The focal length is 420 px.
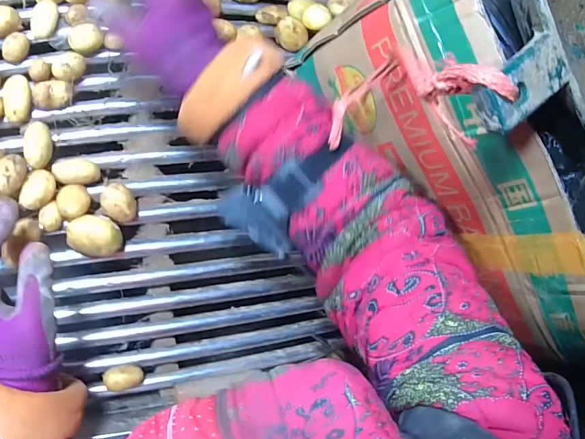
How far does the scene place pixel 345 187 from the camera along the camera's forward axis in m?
0.317

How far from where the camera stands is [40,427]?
23.1 cm

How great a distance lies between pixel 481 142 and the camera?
0.952 ft

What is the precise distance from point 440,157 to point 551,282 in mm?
141

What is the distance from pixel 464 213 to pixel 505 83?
0.180 m

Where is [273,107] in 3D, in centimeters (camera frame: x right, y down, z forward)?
(-1.2, -8.4, 30.9)

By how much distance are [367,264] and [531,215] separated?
0.463 ft

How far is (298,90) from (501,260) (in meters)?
0.224

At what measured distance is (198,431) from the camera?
0.241m

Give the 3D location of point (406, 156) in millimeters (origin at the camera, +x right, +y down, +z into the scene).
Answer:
(104, -58, 371)

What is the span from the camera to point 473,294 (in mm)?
256

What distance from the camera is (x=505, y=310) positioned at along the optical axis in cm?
37.9

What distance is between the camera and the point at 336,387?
234mm

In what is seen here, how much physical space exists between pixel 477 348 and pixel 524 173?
5.48 inches

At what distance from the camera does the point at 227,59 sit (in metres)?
0.291

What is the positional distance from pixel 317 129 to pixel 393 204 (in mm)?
80

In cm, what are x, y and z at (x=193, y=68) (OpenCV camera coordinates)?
(-6.9, -11.4, 29.5)

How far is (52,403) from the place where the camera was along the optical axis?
24.8 centimetres
